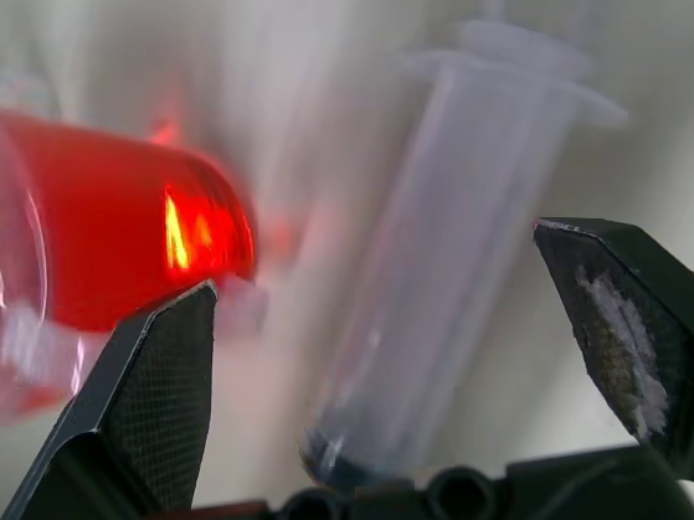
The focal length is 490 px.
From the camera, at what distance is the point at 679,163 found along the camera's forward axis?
0.124 metres

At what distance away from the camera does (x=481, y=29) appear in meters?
0.137

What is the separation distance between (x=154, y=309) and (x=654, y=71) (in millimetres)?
131

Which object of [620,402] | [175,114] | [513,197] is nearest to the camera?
[620,402]

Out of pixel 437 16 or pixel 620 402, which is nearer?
pixel 620 402

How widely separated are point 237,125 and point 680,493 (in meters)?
0.160

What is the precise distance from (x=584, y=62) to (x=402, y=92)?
0.050m

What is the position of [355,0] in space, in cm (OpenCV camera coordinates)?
(0.3, -8.4, 15.6)

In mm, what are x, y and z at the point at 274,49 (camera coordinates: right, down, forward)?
(-25, -73, 167)

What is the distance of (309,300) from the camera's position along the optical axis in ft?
0.530

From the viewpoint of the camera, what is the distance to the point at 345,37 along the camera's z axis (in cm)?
15.7

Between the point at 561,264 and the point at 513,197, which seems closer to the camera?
the point at 561,264

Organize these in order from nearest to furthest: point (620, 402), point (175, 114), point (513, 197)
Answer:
point (620, 402), point (513, 197), point (175, 114)

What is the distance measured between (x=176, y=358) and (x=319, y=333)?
0.264ft

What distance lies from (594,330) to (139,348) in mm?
75

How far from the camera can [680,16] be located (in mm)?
123

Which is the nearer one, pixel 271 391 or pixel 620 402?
pixel 620 402

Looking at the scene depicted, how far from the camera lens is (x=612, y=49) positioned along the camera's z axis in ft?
0.411

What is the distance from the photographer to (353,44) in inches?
6.15

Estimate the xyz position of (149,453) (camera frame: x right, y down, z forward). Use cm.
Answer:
(-2.8, 2.7, 6.8)

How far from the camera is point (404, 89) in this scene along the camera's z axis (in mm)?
149

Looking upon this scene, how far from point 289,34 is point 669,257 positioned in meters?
0.137

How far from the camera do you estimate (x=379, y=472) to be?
0.147m
